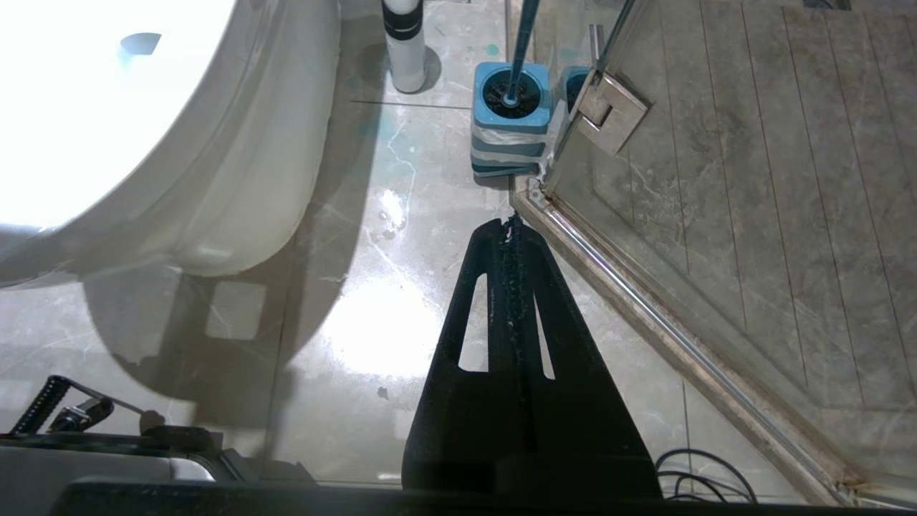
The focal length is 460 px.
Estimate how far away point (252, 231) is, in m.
0.60
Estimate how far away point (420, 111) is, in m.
0.77
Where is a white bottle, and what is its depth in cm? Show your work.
Location: (405, 81)
Opposite edges: (387, 47), (424, 44)
Span in pixels = √((424 − 387)² + (47 − 44)²) = 37 px
True span ≈ 5.5 cm
Depth = focal length × true span ÷ span in pixels = 460 × 5.5 ÷ 37 = 68.4 cm
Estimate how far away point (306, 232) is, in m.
0.70
